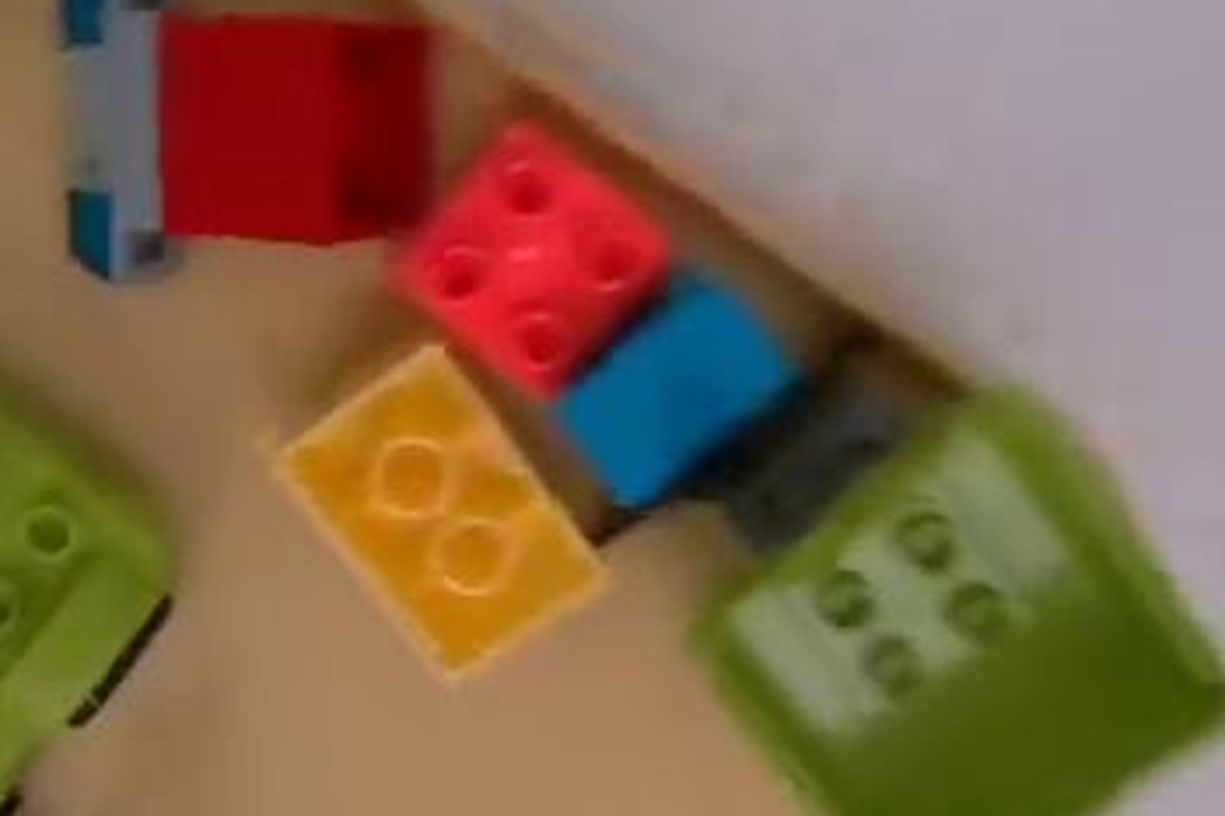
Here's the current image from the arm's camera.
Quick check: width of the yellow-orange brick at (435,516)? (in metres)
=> 0.034 metres
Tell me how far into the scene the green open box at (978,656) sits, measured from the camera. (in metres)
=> 0.217 metres
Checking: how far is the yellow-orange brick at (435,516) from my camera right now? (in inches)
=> 8.9 inches
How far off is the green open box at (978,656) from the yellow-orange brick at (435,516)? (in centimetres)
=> 9.0 centimetres
